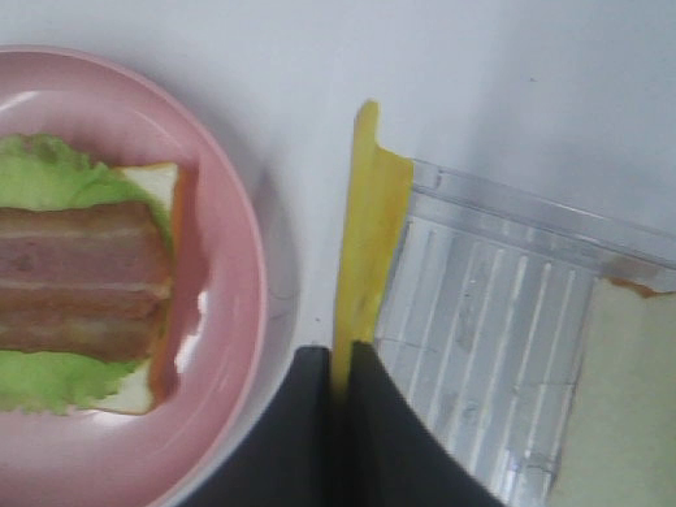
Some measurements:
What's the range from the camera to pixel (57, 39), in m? approximately 0.304 meters
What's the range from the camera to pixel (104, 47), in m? approximately 0.304 meters
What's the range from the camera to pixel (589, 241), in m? approximately 0.276 meters
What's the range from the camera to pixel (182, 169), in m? approximately 0.285 meters
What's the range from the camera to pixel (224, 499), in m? approximately 0.071 meters
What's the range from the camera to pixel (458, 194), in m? approximately 0.257 meters
